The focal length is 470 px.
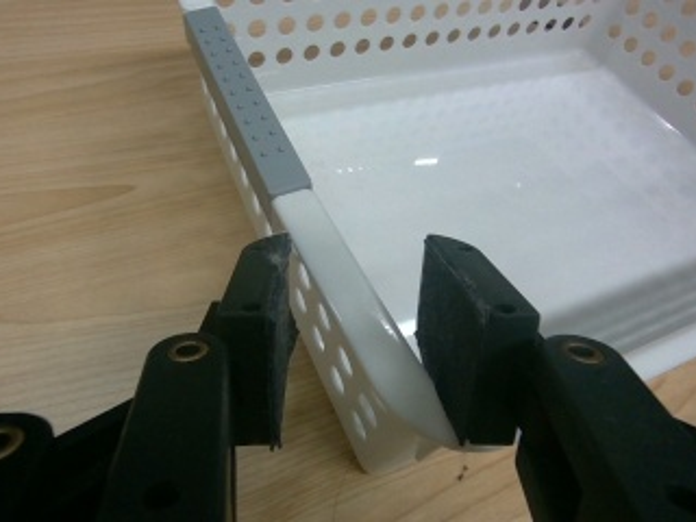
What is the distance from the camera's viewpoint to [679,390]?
19.5cm

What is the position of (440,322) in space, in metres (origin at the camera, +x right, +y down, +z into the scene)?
(0.018, 0.012, 0.096)

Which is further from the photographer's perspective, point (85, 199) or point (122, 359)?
point (85, 199)

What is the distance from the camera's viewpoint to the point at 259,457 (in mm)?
149

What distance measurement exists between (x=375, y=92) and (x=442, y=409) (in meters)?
0.213

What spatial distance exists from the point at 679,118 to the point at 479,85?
12.2 cm

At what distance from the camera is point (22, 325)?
0.157 m

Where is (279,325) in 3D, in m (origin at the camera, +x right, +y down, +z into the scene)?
(-0.013, 0.012, 0.084)

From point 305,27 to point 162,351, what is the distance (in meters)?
0.207

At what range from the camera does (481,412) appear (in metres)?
0.082

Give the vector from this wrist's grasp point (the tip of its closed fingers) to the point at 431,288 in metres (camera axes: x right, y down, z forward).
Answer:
(0.016, -0.001, -0.012)

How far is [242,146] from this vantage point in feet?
0.481

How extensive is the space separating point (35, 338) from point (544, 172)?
24.6 cm

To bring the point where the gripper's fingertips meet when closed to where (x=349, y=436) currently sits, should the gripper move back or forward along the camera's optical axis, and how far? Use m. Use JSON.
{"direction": "forward", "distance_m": 0.042}

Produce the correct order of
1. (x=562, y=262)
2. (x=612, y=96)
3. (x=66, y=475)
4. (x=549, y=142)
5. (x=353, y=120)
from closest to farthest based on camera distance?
(x=66, y=475) < (x=562, y=262) < (x=353, y=120) < (x=549, y=142) < (x=612, y=96)

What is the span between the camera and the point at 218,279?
183 millimetres

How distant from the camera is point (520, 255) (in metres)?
0.221

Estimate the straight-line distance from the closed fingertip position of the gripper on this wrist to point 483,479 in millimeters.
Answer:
92

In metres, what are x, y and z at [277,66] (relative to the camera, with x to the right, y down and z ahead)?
(-0.036, -0.099, 0.237)

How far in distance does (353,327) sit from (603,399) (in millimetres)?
48

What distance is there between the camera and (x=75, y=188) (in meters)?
0.193

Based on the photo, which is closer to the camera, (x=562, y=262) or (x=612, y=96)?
(x=562, y=262)

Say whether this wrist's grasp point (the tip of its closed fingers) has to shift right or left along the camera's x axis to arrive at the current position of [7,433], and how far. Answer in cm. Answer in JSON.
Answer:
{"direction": "left", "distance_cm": 4.4}

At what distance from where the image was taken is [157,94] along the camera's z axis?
23.6cm

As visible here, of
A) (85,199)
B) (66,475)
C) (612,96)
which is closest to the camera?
(66,475)

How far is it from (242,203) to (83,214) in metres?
0.066
